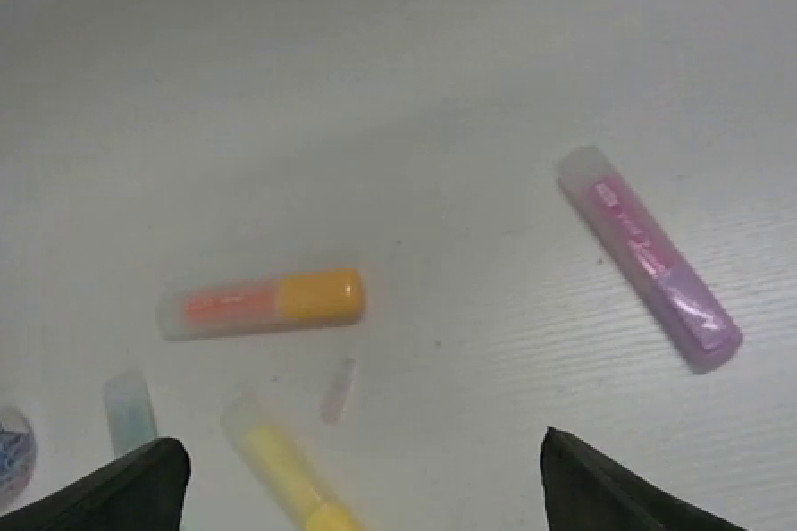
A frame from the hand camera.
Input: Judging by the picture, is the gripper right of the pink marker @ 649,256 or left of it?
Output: Left
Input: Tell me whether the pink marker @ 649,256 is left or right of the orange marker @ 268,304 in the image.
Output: Right
